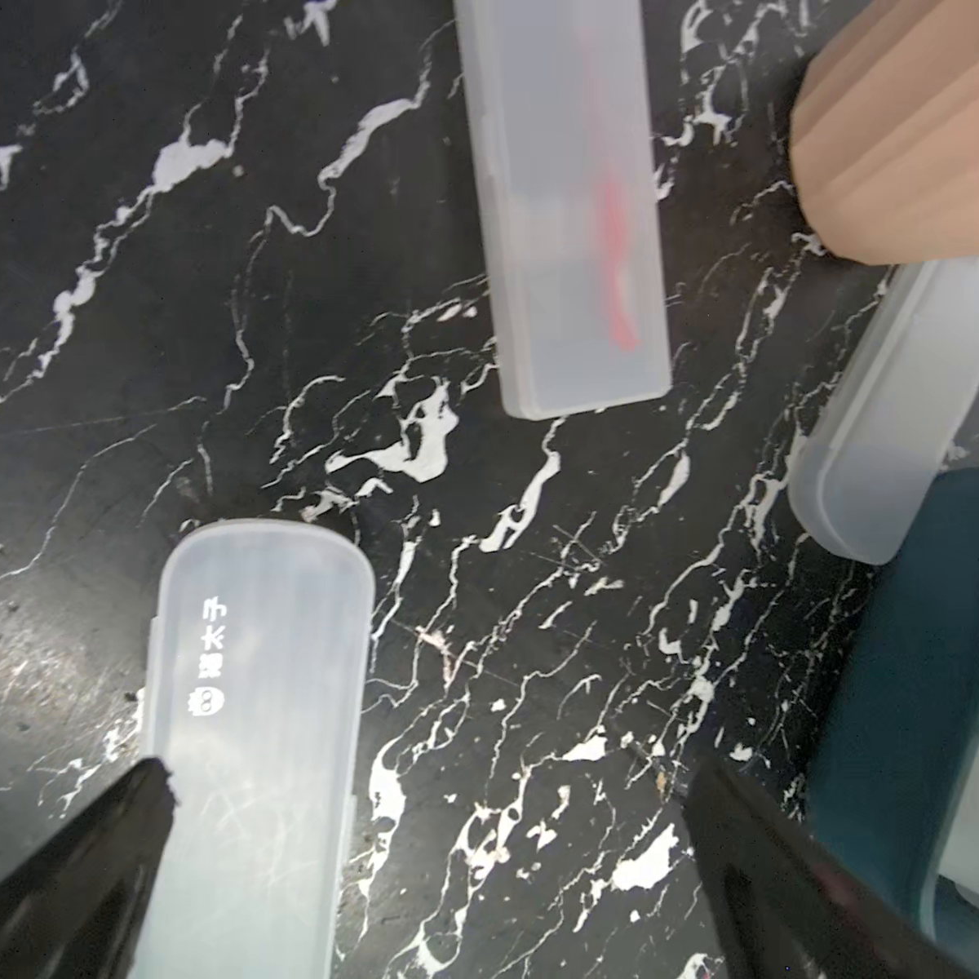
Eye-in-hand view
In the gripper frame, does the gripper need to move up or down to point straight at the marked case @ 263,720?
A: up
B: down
B: down
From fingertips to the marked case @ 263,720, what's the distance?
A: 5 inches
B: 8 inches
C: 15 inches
A: 5 inches
